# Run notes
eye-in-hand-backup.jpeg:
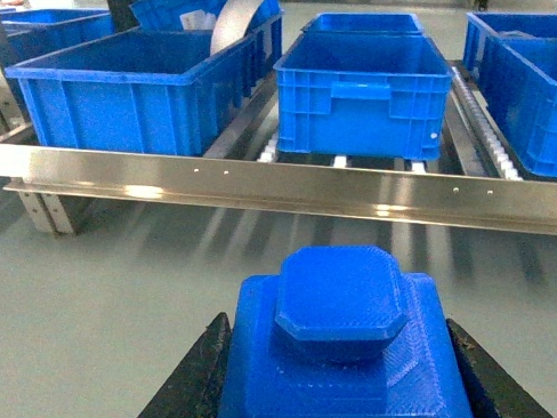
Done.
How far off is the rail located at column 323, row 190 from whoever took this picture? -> 82.0 centimeters
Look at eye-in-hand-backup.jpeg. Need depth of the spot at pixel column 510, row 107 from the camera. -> 94.2 centimeters
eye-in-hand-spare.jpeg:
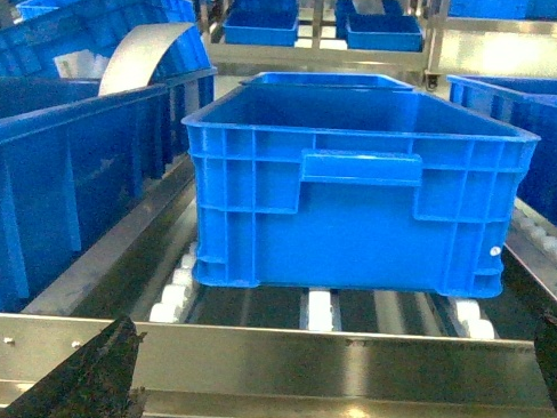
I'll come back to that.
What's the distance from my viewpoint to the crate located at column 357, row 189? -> 40.5 centimeters
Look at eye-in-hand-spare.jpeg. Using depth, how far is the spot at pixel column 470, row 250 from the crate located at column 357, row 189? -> 12.6 centimeters
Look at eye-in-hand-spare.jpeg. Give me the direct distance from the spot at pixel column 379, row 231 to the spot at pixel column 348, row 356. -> 12.3 centimeters
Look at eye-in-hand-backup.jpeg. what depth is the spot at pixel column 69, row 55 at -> 98.1 centimeters
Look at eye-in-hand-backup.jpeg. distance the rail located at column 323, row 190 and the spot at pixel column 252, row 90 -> 54.2 centimeters
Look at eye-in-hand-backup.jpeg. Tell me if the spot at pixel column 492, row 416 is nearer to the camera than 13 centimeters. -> yes
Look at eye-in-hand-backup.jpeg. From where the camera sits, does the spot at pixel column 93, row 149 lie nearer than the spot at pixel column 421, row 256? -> yes
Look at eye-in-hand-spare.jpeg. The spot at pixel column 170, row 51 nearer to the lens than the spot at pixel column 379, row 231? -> no
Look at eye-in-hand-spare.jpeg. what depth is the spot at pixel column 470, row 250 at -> 42.4 centimeters
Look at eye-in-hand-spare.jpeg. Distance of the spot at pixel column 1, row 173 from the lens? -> 37.4 centimeters
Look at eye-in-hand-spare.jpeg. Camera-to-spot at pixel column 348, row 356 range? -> 35.5 centimeters
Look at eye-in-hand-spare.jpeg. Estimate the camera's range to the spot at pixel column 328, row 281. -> 44.8 centimeters
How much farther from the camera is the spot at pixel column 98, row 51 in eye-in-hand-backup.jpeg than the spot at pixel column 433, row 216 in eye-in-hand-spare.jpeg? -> 67.3 centimeters
